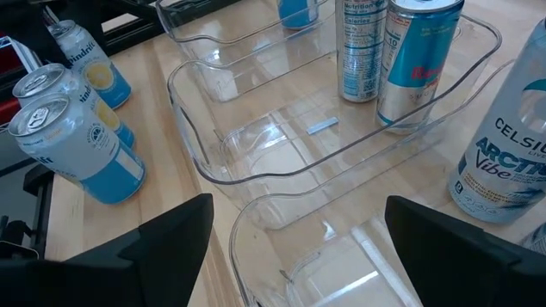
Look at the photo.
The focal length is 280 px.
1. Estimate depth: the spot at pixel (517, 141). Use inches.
6.3
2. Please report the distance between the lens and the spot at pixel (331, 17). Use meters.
0.483
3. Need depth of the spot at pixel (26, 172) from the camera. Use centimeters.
39.2
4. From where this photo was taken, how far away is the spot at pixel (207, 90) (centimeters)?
42.5
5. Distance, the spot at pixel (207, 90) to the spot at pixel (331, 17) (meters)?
0.252
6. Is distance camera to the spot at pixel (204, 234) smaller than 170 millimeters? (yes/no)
yes
